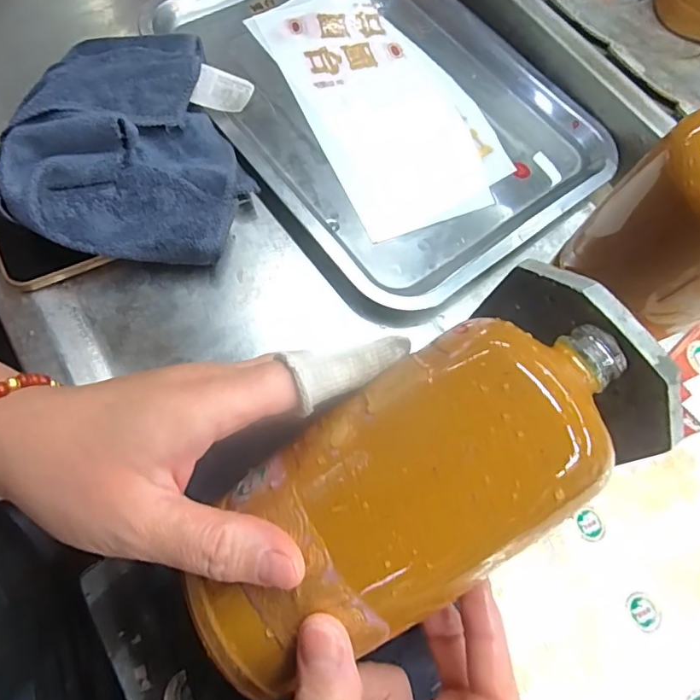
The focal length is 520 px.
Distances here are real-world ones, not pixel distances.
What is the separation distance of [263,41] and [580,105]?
276mm

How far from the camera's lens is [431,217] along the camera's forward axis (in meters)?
0.39

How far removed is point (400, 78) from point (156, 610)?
0.43 metres

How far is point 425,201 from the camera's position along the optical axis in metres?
0.40

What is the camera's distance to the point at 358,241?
370mm

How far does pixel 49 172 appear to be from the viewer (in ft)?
0.94

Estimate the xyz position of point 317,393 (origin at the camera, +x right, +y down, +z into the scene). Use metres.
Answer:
(-0.014, 0.016, 0.206)

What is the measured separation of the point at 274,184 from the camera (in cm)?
36.1

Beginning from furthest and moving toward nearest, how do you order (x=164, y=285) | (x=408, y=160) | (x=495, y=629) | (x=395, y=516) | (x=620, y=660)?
1. (x=408, y=160)
2. (x=164, y=285)
3. (x=620, y=660)
4. (x=495, y=629)
5. (x=395, y=516)

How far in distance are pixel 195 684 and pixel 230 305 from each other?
8.16 inches

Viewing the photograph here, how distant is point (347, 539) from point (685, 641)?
0.757 feet

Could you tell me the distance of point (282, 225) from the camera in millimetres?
358

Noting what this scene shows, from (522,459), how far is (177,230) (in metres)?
0.24

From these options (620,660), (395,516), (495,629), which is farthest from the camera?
(620,660)

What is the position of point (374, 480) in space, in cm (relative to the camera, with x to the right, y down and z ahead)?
(0.8, 4.5, 18.6)

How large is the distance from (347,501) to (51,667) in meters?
0.23

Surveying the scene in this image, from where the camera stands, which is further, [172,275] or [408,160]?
[408,160]

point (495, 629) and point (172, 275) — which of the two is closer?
point (495, 629)

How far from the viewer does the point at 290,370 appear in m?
0.20

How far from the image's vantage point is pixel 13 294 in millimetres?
318

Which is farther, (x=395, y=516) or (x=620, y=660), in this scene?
(x=620, y=660)

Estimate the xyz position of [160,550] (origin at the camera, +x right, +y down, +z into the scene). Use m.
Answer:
(-0.064, 0.066, 0.176)

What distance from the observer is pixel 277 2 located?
0.45 meters
